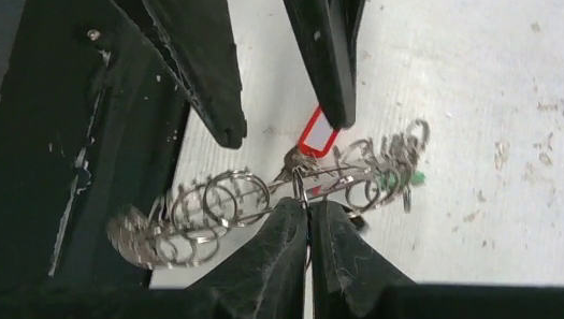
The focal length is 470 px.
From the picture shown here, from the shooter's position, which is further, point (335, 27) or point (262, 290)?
point (335, 27)

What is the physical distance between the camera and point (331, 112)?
0.134 meters

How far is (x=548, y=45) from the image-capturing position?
1.088 feet

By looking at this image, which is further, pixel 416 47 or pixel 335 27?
pixel 416 47

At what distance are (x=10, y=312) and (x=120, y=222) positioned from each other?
31.2 centimetres

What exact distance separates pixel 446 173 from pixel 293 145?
11.1cm

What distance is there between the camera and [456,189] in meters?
0.323

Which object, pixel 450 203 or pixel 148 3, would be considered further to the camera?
pixel 450 203

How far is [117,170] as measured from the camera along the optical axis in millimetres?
339

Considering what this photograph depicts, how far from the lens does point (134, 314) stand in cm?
3.4

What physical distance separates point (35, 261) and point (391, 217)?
0.811 ft

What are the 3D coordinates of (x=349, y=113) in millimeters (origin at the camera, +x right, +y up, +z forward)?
(20, 14, 136)

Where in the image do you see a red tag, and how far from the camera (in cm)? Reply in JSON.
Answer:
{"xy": [317, 133], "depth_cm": 33.3}

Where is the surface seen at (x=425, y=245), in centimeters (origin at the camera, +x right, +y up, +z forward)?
(10.1, -6.0, 32.0)

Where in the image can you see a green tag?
(414, 177)

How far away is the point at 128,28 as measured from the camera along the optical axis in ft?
1.145

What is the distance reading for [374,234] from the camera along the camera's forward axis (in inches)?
12.73

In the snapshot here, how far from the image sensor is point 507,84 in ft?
1.083

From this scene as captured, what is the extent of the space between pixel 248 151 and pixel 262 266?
24.7 centimetres
